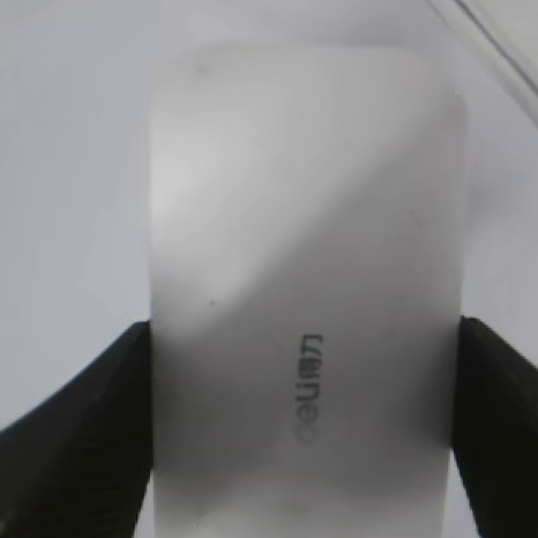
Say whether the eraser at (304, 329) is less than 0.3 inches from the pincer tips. No.
